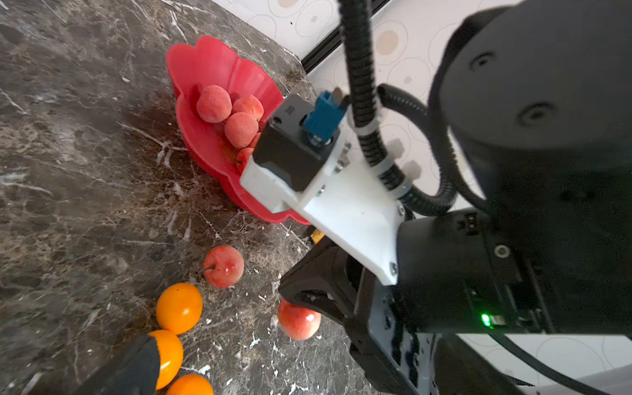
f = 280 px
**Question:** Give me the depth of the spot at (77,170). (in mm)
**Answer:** 204 mm

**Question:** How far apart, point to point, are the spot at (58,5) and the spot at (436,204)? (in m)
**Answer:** 0.366 m

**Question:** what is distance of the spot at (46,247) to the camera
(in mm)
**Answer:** 171 mm

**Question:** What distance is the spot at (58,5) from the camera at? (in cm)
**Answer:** 24.7 cm

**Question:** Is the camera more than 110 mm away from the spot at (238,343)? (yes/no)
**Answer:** yes

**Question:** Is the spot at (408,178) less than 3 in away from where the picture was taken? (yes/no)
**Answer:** no

